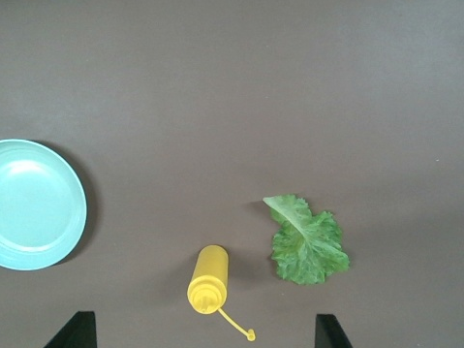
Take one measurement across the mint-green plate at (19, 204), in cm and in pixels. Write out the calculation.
Physical size: about 19.8 cm
Opposite edges: (19, 140), (19, 269)
Size in the image = 269 - 140 = 129 px
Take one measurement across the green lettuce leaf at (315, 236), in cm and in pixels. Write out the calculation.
Physical size: about 10.8 cm
Opposite edges: (272, 243), (341, 233)
Size in the image = sqrt((341 - 272)^2 + (243 - 233)^2) = 70 px
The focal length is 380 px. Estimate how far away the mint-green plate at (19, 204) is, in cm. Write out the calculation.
Distance from the camera = focal length * physical size / size in the image = 380 * 19.8 / 129 = 58.3 cm
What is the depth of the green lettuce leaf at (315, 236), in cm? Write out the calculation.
Distance from the camera = focal length * physical size / size in the image = 380 * 10.8 / 70 = 58.6 cm
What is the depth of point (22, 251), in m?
0.579
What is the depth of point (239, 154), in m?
0.567
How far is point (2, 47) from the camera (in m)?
0.544
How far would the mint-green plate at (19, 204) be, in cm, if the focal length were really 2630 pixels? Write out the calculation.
Distance from the camera = focal length * physical size / size in the image = 2630 * 19.8 / 129 = 403.7 cm
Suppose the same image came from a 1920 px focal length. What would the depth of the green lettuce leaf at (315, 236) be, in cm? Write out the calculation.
Distance from the camera = focal length * physical size / size in the image = 1920 * 10.8 / 70 = 296.2 cm
